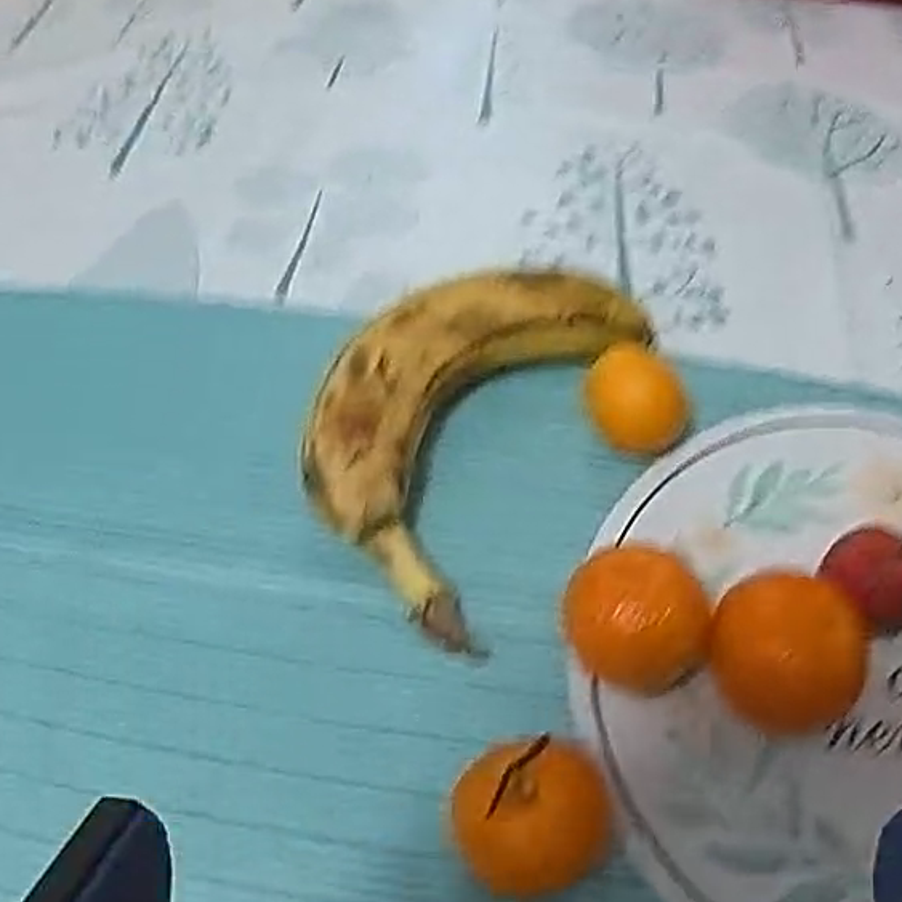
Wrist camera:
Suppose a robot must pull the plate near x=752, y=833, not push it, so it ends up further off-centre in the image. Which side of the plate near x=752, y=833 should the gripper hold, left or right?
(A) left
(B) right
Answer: (B)
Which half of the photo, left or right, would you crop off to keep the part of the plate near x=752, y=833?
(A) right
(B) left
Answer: (B)
